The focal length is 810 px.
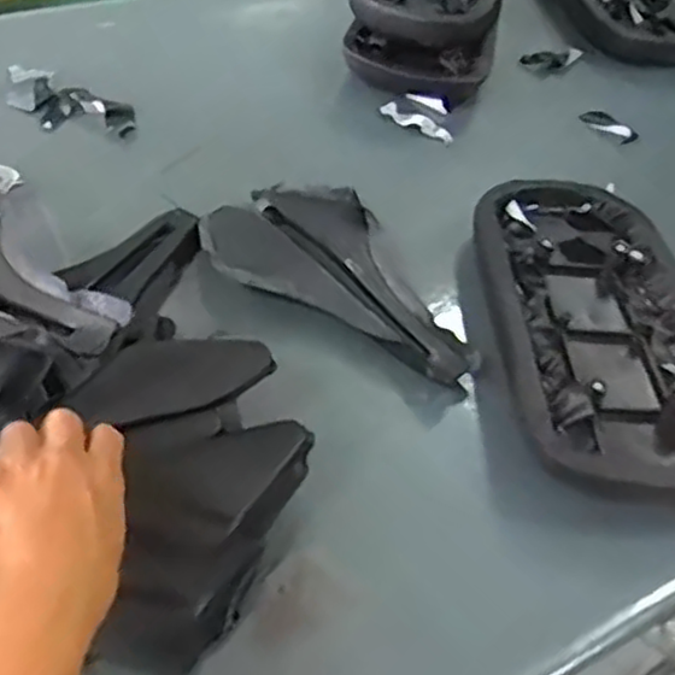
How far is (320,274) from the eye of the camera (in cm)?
61.7

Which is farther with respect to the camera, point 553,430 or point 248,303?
point 248,303

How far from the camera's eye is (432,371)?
22.77 inches

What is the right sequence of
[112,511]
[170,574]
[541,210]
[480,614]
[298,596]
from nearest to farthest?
[112,511] → [170,574] → [298,596] → [480,614] → [541,210]

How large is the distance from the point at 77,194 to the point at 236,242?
186mm

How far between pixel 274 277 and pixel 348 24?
343 millimetres

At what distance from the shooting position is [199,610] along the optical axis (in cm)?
43.1

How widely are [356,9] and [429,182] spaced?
0.19m

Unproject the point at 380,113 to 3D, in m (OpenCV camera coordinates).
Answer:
(0.043, -0.224, 0.797)

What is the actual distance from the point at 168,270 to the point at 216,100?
14.02 inches

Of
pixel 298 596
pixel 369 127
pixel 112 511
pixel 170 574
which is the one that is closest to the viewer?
pixel 112 511

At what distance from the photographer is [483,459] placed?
55.8 centimetres

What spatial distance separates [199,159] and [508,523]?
0.56m

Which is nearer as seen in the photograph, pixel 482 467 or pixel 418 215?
pixel 482 467

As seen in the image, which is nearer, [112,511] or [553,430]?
[112,511]

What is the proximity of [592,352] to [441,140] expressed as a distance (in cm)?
29.3

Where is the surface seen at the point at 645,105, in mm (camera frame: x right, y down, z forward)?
(370, -281, 986)

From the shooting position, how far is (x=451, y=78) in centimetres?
79.9

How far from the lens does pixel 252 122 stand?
881 millimetres

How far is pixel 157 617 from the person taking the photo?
418 mm

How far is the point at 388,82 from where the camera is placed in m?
0.81

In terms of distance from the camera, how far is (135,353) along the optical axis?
0.51 meters

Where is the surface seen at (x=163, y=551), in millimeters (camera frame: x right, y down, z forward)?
(-88, 106, 422)
